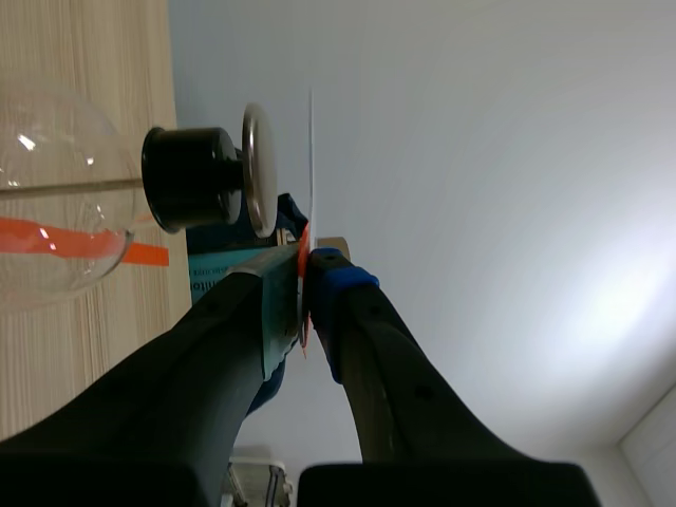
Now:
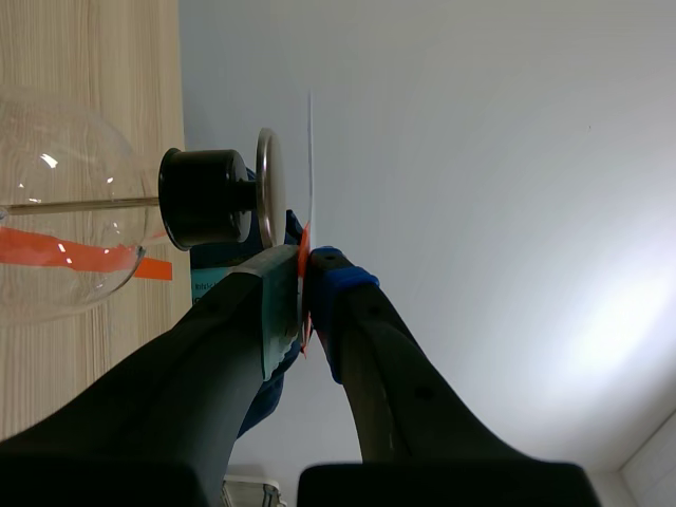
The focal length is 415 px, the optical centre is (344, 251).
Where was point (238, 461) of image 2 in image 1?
[244, 442]
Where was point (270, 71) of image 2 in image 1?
[265, 50]
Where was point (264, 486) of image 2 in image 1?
[270, 467]
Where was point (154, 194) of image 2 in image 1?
[139, 176]
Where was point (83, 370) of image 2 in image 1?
[80, 356]
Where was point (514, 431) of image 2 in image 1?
[515, 408]
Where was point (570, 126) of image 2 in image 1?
[572, 101]
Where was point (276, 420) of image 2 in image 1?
[279, 402]
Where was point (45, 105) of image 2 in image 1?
[28, 85]
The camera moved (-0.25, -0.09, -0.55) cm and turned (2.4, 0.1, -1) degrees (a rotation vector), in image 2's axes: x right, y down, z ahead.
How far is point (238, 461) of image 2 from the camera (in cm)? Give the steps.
Match in image 1: (244, 442)
Lens distortion: small
Corrected for the turn = (244, 442) rotated by (-2.4, -0.1, 1) degrees = (238, 462)
Parallax in y = 462 − 461 = 1 px, too small to triangulate
Depth ≈ 181.5 cm
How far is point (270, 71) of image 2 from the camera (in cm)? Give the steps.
Match in image 1: (265, 50)
Lens distortion: small
Corrected for the turn = (265, 50) rotated by (-2.4, -0.1, 1) degrees = (269, 70)
Parallax in x = 269 − 270 = -1 px, too small to triangulate
Depth ≈ 84.2 cm
